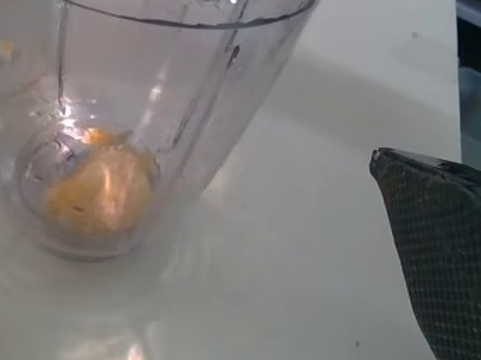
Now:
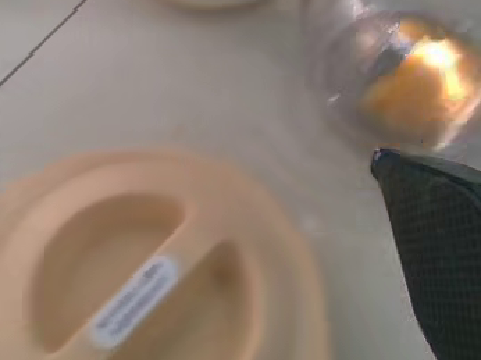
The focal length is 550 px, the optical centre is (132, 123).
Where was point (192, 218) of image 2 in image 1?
out of view
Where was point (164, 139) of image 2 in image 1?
out of view
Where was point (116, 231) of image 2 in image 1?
out of view
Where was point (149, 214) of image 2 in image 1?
out of view
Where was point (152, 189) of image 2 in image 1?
out of view
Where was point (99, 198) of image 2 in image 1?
out of view
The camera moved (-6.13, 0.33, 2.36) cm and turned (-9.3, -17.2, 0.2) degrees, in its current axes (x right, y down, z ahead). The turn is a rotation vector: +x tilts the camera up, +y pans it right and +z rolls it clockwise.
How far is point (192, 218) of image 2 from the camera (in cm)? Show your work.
In image 1: out of view, so can't triangulate
Depth: about 20.6 cm
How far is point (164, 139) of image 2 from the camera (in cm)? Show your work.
In image 1: out of view, so can't triangulate
Depth: about 25.8 cm
